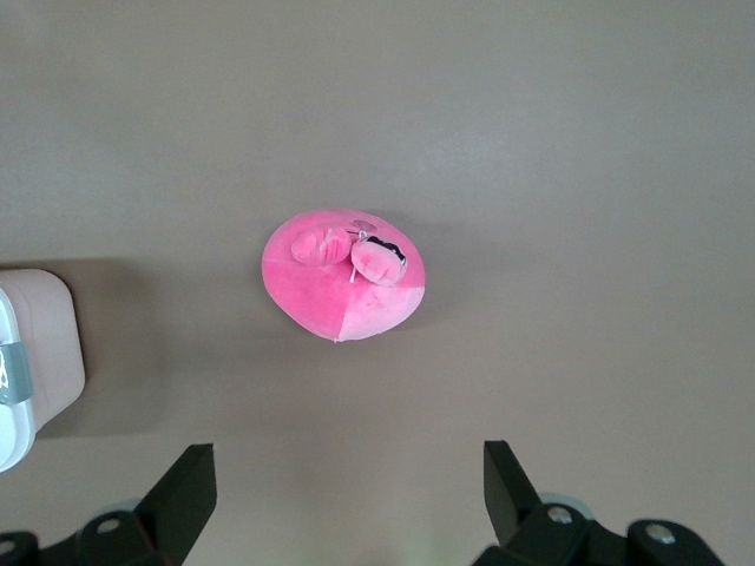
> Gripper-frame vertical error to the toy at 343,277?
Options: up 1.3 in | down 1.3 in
up 1.3 in
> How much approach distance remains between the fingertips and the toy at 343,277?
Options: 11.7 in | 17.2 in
11.7 in
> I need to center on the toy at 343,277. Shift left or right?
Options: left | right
left
